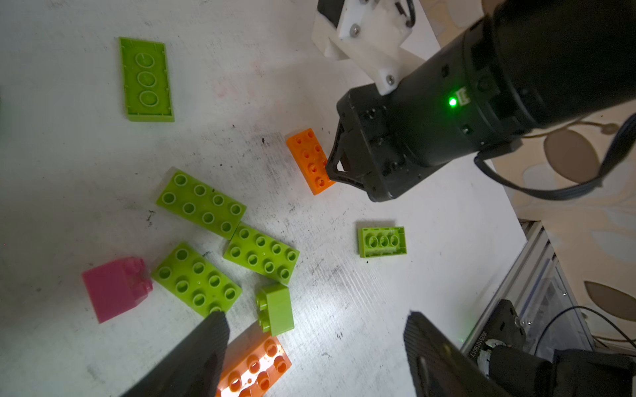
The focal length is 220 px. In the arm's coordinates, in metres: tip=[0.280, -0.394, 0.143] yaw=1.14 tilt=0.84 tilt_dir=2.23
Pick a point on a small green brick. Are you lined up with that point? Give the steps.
Small green brick: at (188, 276)
Going straight down, the gripper lands at: (260, 292)
Error right in the picture: about -0.053 m
Error up in the picture: about 0.013 m
Picture right, in the arm's axes = (cos(yaw), sin(yaw)) = (cos(1.14), sin(1.14)) = (0.418, 0.909)
Picture up, in the arm's axes = (-sin(yaw), cos(yaw)) = (-0.909, 0.418)
Move = error right * picture right + error up * picture up = -0.053 * (0.418, 0.909) + 0.013 * (-0.909, 0.418) = (-0.034, -0.043) m
New position = tip + move = (0.280, -0.394) + (-0.034, -0.043) = (0.246, -0.437) m
Length of the move = sqrt((-0.034)^2 + (-0.043)^2) = 0.055 m
Lined up (within 0.02 m)? 0.055 >= 0.02, so no
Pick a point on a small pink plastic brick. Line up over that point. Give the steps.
Small pink plastic brick: at (118, 284)
Going straight down, the gripper lands at: (260, 292)
Error right in the picture: about -0.091 m
Error up in the picture: about 0.010 m
Picture right, in the arm's axes = (cos(yaw), sin(yaw)) = (cos(1.14), sin(1.14)) = (0.418, 0.909)
Picture up, in the arm's axes = (-sin(yaw), cos(yaw)) = (-0.909, 0.418)
Move = error right * picture right + error up * picture up = -0.091 * (0.418, 0.909) + 0.010 * (-0.909, 0.418) = (-0.047, -0.079) m
New position = tip + move = (0.280, -0.394) + (-0.047, -0.079) = (0.233, -0.473) m
Length of the move = sqrt((-0.047)^2 + (-0.079)^2) = 0.092 m
Lined up before moving (within 0.02 m)? 0.092 >= 0.02, so no
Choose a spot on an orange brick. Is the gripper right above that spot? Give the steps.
Orange brick: at (303, 145)
Going straight down, the gripper lands at: (260, 292)
Error right in the picture: about 0.037 m
Error up in the picture: about 0.133 m
Picture right, in the arm's axes = (cos(yaw), sin(yaw)) = (cos(1.14), sin(1.14)) = (0.418, 0.909)
Picture up, in the arm's axes = (-sin(yaw), cos(yaw)) = (-0.909, 0.418)
Move = error right * picture right + error up * picture up = 0.037 * (0.418, 0.909) + 0.133 * (-0.909, 0.418) = (-0.105, 0.089) m
New position = tip + move = (0.280, -0.394) + (-0.105, 0.089) = (0.175, -0.305) m
Length of the move = sqrt((-0.105)^2 + 0.089^2) = 0.138 m
Lined up (within 0.02 m)? 0.138 >= 0.02, so no
